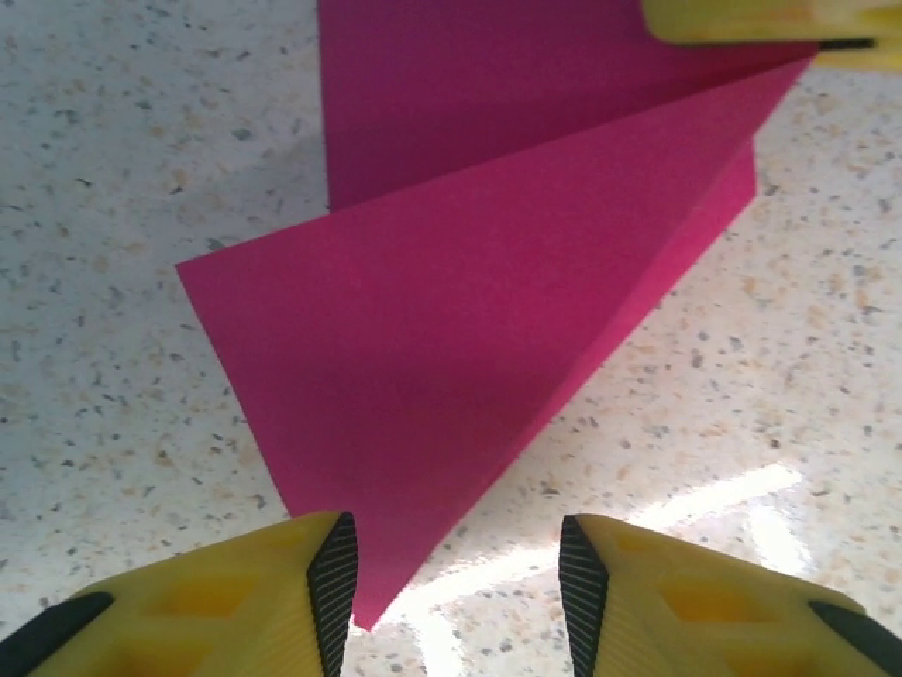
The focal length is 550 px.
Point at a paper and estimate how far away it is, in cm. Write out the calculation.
Position in the image: (402, 334)
Endpoints: (325, 104), (606, 354)
Span in the image = √((606 - 325)² + (354 - 104)²) = 376 px
True span ≈ 8.6 cm
Depth = focal length × true span / span in the image = 550 × 8.6 / 376 = 12.6 cm
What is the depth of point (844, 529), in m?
0.130
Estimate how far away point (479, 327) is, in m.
0.124
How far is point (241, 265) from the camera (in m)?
0.124
